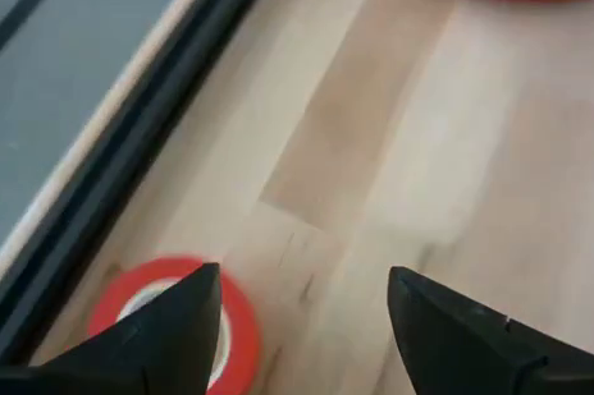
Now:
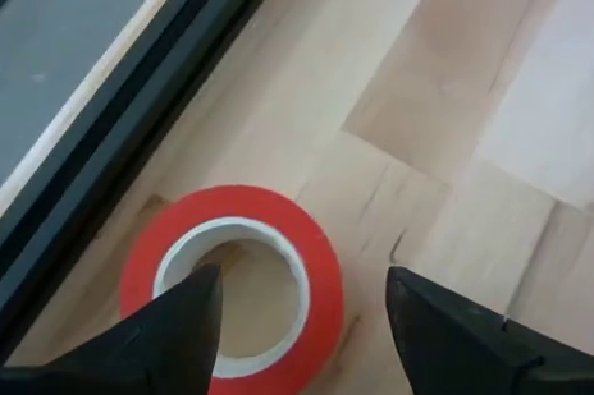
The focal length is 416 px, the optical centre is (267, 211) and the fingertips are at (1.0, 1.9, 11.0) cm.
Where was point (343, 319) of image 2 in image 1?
[261, 355]
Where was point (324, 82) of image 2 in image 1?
[244, 161]
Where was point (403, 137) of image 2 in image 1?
[308, 201]
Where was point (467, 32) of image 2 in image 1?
[356, 109]
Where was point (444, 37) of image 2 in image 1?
[338, 114]
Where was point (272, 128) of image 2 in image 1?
[204, 203]
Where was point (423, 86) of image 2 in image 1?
[322, 157]
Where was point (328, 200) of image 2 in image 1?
[249, 260]
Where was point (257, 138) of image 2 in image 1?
[193, 212]
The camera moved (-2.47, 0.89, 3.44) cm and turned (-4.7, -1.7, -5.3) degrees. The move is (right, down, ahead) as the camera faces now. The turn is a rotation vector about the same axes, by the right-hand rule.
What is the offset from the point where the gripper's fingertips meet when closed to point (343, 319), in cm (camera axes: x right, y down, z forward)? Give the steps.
In image 1: (261, 355)
Lens distortion: small
Without the rotation = (261, 355) rotated by (4.7, 1.7, 5.3) degrees = (262, 317)
Disparity in x = 262 - 343 = -81 px
Pixels from centre = 262 - 267 = -5 px
Depth = (focal length × move right - pixels from centre × move ahead) / disparity = (416 × (-2.47) - (-5) × 3.44) / (-81) = (-1027.52 - (-17.2)) / (-81) = -1010.32 / (-81) = 12.5 cm
Right of the camera = (x - centre x) × depth / focal length = (343 - 267) × 12.5 / 416 = 2.3 cm
Down from the camera = (y - centre y) × depth / focal length = (319 - 211) × 12.5 / 416 = 3.2 cm
From the fingertips = (right, down, depth) - fingertips = (2.3, 3.2, 12.5) - (1.0, 1.9, 11.0) = (1.3, 1.3, 1.5) cm
If I closed now, would that point be between the fingertips? no
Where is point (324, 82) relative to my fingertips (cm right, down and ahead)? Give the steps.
In image 1: (244, 161)
Lens distortion: small
Without the rotation = (244, 161) rotated by (4.7, 1.7, 5.3) degrees = (262, 125)
Disparity in x = 262 - 324 = -62 px
Pixels from centre = 262 - 267 = -5 px
Depth = (focal length × move right - pixels from centre × move ahead) / disparity = (416 × (-2.47) - (-5) × 3.44) / (-62) = (-1027.52 - (-17.2)) / (-62) = -1010.32 / (-62) = 16.3 cm
Right of the camera = (x - centre x) × depth / focal length = (324 - 267) × 16.3 / 416 = 2.2 cm
Down from the camera = (y - centre y) × depth / focal length = (82 - 211) × 16.3 / 416 = -5.1 cm
From the fingertips = (right, down, depth) - fingertips = (2.2, -5.1, 16.3) - (1.0, 1.9, 11.0) = (1.2, -7.0, 5.3) cm
If I closed now, would that point be between the fingertips? no
